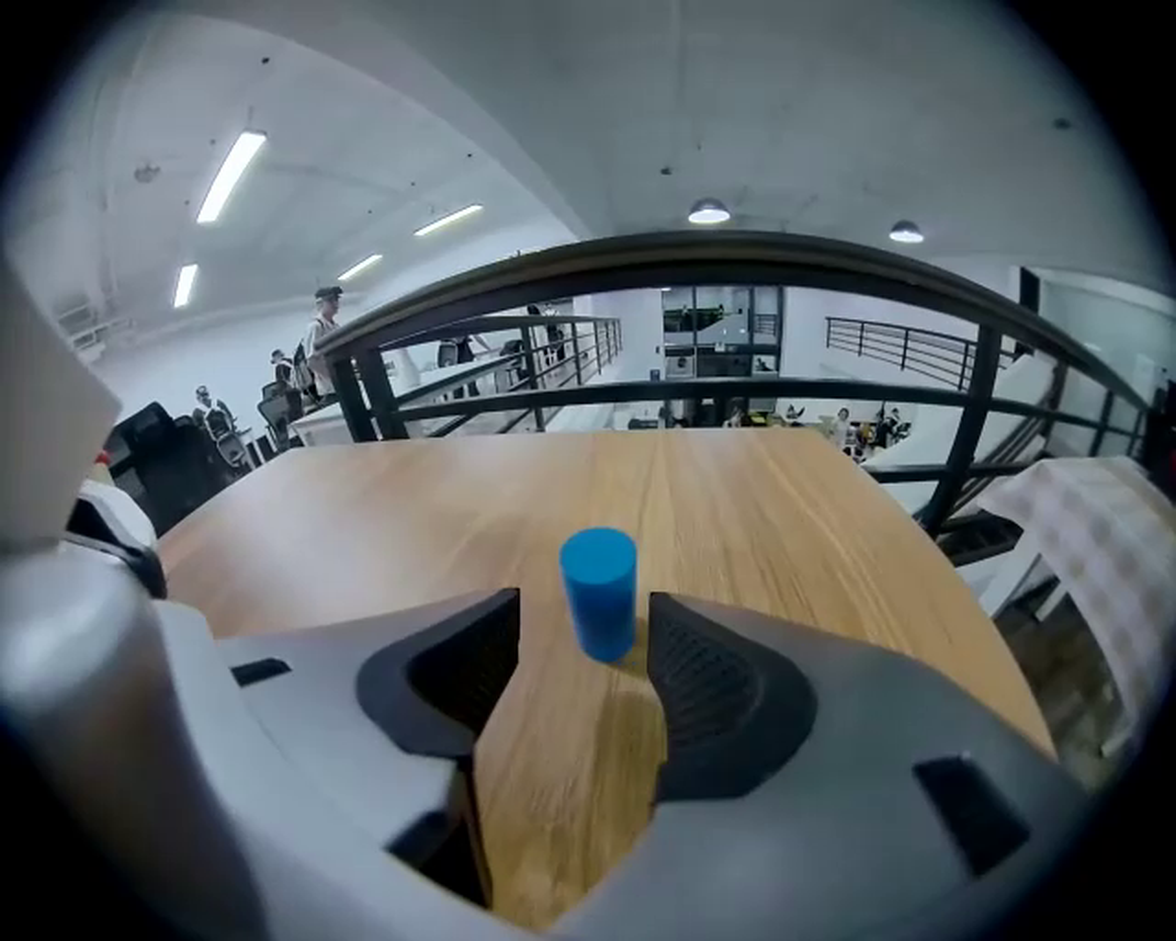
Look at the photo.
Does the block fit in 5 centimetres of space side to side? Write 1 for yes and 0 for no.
1
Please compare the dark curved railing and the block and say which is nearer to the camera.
the block
